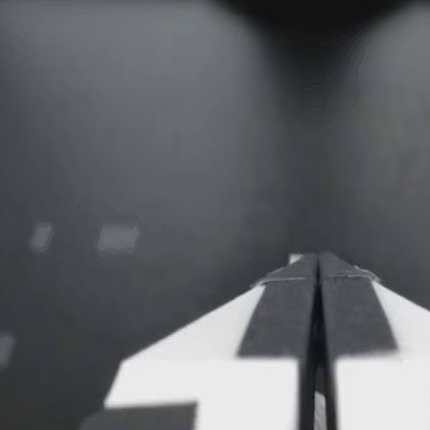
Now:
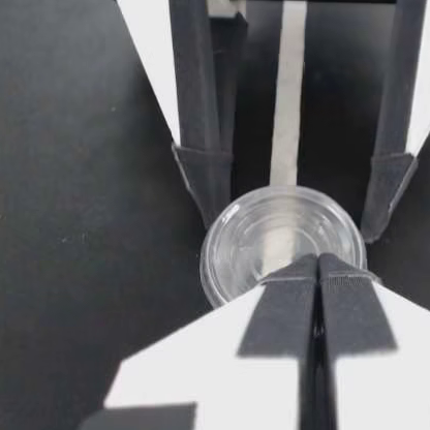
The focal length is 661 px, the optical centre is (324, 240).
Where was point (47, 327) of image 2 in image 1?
out of view
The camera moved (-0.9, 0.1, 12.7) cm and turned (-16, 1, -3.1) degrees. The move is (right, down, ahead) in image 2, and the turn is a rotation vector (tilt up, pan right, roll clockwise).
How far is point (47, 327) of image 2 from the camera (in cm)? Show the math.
Match in image 1: out of view, so can't triangulate
Depth by eye ≈ 19.7 cm
